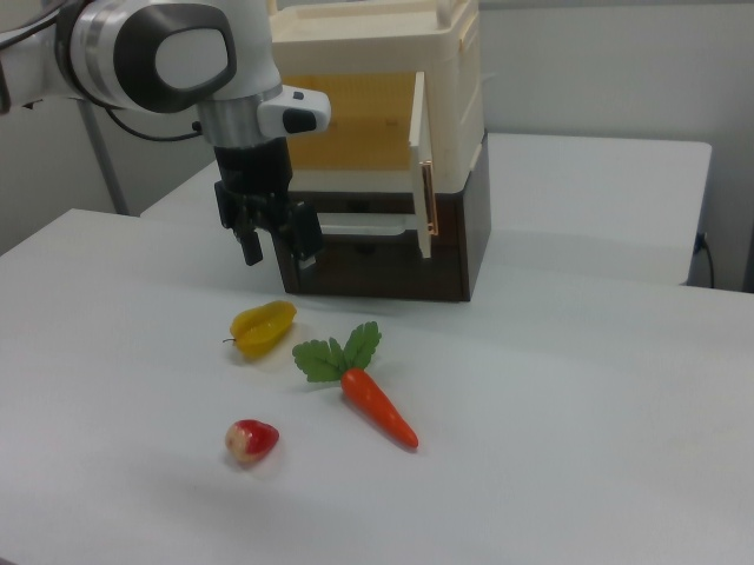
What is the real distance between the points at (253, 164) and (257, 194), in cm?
3.3
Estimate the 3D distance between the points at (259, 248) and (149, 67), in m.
0.300
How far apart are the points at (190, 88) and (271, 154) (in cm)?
12.8
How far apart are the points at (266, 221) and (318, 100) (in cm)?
13.9
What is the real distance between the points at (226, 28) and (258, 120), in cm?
9.3
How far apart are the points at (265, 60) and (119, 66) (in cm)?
14.9
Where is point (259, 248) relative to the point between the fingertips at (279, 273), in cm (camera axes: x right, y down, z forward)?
-2.7, -3.0, 2.5
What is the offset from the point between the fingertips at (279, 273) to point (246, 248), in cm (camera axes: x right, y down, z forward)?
-4.0, -2.9, 1.0
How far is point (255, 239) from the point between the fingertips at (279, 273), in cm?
5.3
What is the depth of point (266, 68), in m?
0.691
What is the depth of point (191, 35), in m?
0.603
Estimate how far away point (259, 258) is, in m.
0.856
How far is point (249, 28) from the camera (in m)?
0.658
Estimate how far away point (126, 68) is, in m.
0.589
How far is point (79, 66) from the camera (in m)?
0.628
